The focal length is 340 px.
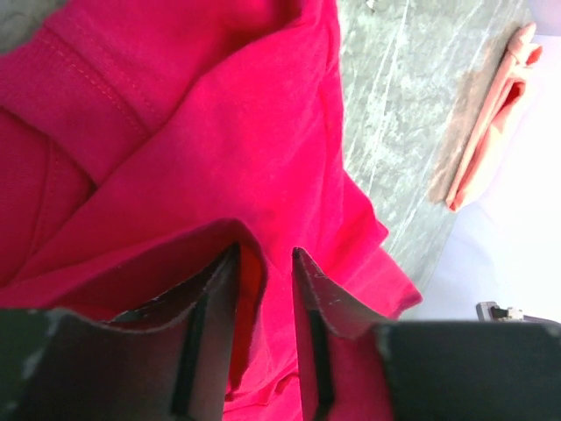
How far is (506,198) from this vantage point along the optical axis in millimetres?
689

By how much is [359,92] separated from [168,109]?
0.439 ft

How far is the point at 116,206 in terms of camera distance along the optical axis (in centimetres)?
10.6

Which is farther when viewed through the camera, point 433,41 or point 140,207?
point 433,41

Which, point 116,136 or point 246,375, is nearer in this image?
point 116,136

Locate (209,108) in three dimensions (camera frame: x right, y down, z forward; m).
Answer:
(-0.023, -0.035, 0.114)

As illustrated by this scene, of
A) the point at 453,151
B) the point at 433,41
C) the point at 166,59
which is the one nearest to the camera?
the point at 166,59

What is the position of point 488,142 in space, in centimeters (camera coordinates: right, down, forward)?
(30.1, -10.1, 48.8)

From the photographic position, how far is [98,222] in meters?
0.104

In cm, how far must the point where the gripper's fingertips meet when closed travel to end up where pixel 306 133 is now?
5.7

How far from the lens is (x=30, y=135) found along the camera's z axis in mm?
87

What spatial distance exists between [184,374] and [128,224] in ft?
0.200

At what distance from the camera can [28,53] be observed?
0.265 feet

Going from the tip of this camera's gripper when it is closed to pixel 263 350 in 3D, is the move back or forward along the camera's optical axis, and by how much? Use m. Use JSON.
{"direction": "forward", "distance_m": 0.025}

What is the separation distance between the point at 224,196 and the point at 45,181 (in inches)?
2.27

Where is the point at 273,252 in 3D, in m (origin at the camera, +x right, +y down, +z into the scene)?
(-0.003, 0.019, 0.162)

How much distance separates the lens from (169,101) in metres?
0.108

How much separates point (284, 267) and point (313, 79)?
9.0cm

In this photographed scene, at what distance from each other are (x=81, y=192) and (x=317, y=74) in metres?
0.100

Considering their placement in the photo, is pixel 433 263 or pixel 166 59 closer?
pixel 166 59

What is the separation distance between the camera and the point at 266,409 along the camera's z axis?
0.849ft

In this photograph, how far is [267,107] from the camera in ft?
0.422

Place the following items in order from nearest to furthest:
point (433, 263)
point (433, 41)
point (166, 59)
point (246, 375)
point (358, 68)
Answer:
point (166, 59) < point (246, 375) < point (358, 68) < point (433, 41) < point (433, 263)

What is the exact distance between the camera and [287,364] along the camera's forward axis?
228 mm

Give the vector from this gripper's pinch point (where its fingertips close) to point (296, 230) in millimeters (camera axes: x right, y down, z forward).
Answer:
(14, -9, 20)

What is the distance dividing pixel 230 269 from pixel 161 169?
4.0cm

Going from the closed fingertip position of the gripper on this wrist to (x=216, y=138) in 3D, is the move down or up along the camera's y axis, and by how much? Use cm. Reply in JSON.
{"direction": "up", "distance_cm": 4.4}
